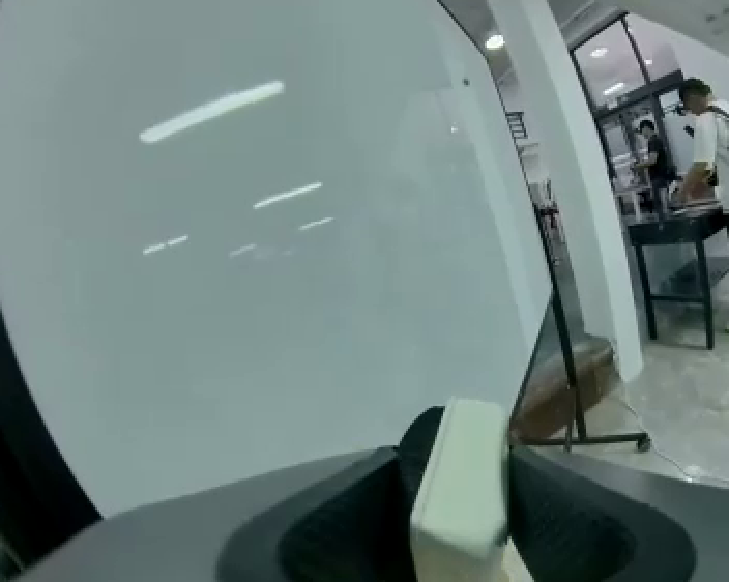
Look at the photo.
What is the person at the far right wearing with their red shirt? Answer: The shirt of the person at the far right is white, not red.
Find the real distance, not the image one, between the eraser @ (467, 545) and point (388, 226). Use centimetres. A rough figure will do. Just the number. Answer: 27
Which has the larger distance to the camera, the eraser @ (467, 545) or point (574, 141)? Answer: point (574, 141)
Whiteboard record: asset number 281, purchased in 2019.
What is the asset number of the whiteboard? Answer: The whiteboard's asset number is 281.
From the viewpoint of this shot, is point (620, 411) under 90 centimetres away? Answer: nope
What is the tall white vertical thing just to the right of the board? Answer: A pillar
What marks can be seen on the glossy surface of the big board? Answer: Several bright white streaks, which are reflections of lights, show on it.
